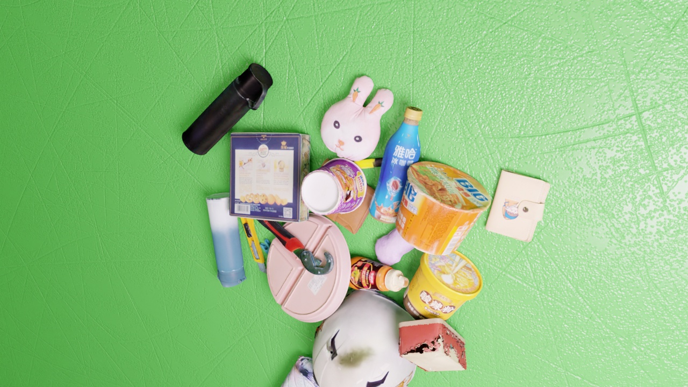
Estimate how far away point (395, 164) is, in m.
0.872
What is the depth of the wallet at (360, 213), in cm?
100.5
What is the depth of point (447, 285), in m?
0.861
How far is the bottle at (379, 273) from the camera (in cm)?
97.1
